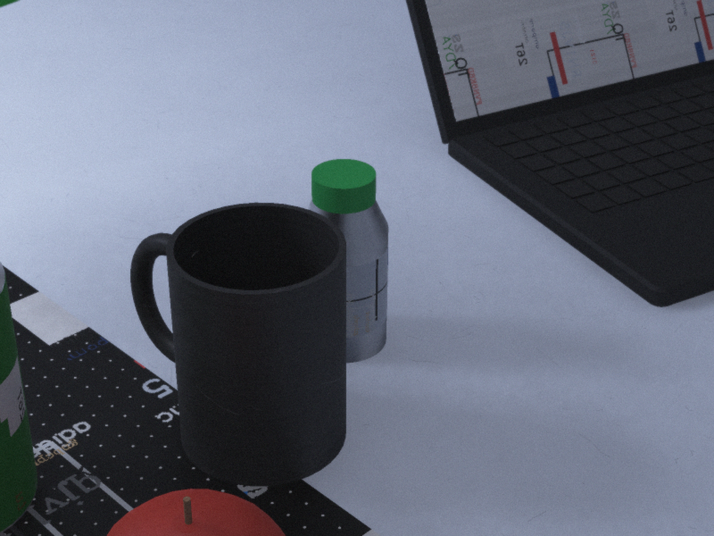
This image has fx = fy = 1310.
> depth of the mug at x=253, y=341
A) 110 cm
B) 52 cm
B
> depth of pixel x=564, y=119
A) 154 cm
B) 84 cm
B
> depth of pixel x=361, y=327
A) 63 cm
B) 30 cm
A
